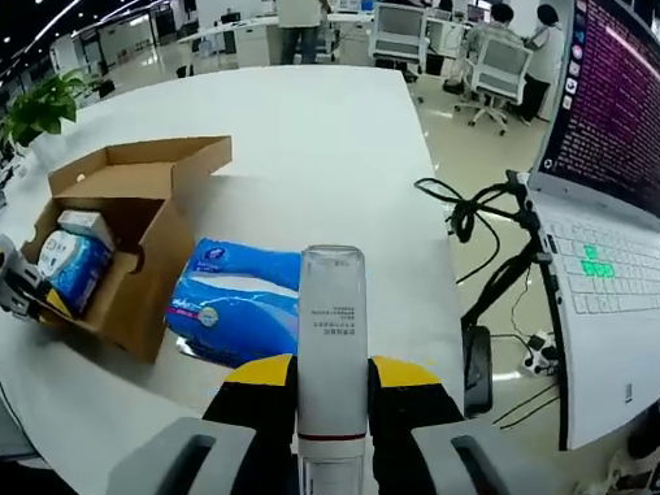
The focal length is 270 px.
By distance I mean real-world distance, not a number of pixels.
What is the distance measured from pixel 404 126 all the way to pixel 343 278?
1.614 feet

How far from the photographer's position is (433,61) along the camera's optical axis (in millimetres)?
3102

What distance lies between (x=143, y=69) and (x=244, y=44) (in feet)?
11.815

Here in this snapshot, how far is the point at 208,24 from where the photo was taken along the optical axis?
3.710 metres

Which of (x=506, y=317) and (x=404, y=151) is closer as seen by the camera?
(x=404, y=151)

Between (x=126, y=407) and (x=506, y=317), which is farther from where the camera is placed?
(x=506, y=317)

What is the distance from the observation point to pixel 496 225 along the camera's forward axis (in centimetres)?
146.2

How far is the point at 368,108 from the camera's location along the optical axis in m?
0.559

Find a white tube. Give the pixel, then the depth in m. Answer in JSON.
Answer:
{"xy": [333, 360], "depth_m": 0.102}

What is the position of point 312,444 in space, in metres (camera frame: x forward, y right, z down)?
(0.085, -0.006, 0.076)

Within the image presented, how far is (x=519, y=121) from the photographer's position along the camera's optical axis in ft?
7.831

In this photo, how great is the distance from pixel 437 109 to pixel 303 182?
2623mm

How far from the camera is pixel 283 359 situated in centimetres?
10.1

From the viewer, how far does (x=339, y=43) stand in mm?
2323

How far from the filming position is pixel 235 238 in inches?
12.97

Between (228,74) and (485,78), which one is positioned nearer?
(228,74)

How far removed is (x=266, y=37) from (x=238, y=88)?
8.026 feet

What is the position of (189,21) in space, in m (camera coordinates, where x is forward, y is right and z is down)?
(3.765, -3.014, -4.829)
